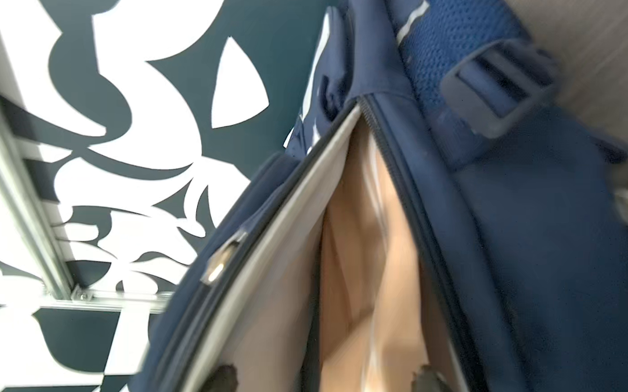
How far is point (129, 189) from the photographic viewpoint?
49.0 cm

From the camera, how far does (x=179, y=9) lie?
303mm

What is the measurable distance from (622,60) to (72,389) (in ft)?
3.00

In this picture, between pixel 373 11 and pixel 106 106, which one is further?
pixel 106 106

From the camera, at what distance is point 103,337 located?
2.291 ft

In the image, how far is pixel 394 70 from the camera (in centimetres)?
14.1

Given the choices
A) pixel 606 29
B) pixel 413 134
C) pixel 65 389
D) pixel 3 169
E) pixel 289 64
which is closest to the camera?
pixel 413 134

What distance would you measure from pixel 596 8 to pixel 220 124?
368 mm

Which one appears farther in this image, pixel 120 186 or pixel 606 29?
pixel 120 186

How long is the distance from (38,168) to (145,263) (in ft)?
0.89

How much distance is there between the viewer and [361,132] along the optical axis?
0.458 ft

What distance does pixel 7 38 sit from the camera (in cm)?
32.6

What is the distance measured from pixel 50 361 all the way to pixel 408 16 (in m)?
0.87

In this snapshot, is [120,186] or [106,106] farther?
[120,186]

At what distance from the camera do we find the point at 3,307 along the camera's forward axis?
26.61 inches

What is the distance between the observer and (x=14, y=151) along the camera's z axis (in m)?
0.42

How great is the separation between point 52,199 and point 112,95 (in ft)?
0.83

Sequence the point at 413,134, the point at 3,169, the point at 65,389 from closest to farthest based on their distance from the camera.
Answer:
the point at 413,134 < the point at 3,169 < the point at 65,389

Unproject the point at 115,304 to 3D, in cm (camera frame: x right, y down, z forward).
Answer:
(-46.9, 24.4, 74.2)

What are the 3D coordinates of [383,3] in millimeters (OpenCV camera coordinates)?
(40, -102, 173)

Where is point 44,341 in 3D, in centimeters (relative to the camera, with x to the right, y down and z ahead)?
(-56.6, 28.9, 66.4)

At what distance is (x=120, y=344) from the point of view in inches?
27.58

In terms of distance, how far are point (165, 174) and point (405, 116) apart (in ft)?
1.42
